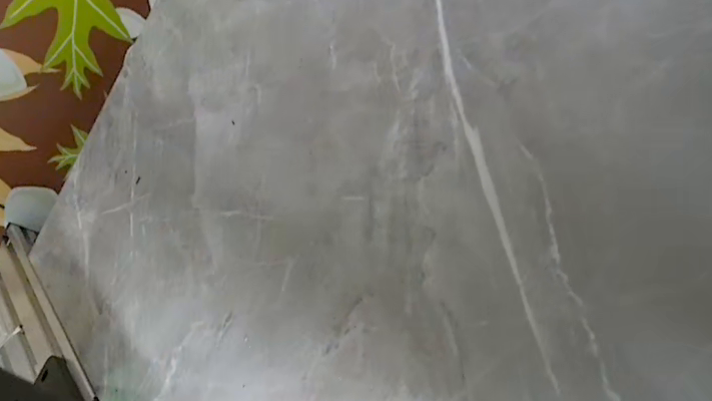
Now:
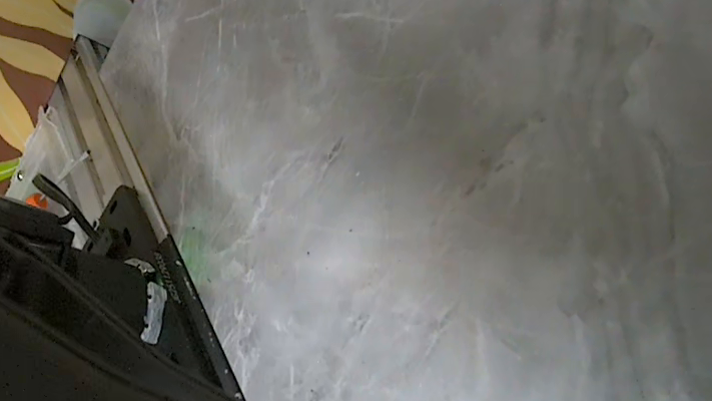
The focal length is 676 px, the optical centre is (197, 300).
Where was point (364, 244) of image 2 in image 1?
[254, 397]
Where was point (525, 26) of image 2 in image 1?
[354, 225]
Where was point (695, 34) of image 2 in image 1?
[461, 233]
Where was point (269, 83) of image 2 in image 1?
[173, 266]
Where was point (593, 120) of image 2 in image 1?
[405, 295]
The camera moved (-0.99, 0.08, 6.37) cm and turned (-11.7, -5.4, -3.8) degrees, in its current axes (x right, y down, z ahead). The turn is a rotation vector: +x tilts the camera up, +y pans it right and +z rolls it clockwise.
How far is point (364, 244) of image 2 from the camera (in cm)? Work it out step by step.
Match in image 1: (254, 397)
Lens distortion: small, but non-square pixels can throw off triangulation
Depth ≈ 31.0 cm
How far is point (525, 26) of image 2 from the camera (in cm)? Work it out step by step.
Match in image 1: (354, 225)
Lens distortion: small, but non-square pixels can throw off triangulation
Depth ≈ 26.5 cm
